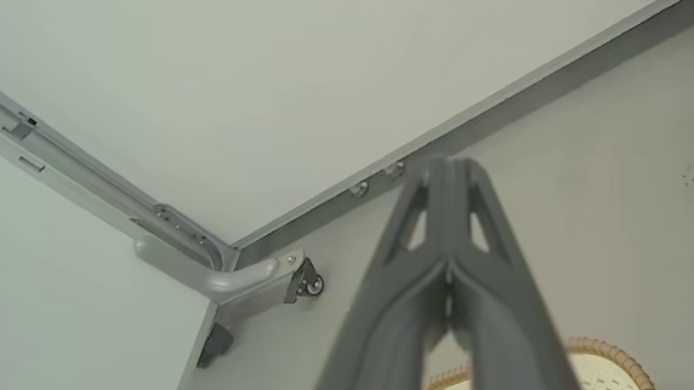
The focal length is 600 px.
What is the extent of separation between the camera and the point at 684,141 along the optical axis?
67.6cm

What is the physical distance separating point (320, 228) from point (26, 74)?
21.92 inches

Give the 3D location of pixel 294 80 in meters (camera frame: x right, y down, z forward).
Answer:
(-0.079, -0.177, 0.922)

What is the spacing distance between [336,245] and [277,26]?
1.389ft

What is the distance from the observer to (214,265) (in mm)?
1192

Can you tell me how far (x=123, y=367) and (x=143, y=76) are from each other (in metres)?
0.439

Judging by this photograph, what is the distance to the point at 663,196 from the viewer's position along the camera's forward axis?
65.9 cm

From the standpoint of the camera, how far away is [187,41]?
899 millimetres

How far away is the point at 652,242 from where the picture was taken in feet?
2.092

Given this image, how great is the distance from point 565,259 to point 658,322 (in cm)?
14.6

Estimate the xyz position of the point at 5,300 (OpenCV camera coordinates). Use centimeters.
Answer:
(-45.5, 13.9, 88.2)

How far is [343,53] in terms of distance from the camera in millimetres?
877

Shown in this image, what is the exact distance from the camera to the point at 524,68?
848 millimetres

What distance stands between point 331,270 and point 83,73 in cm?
51.1

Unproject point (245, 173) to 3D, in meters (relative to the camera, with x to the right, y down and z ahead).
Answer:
(-0.174, -0.039, 1.080)

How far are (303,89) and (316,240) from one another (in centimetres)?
34.7

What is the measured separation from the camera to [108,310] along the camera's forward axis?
0.986m

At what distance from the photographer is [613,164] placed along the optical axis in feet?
2.424
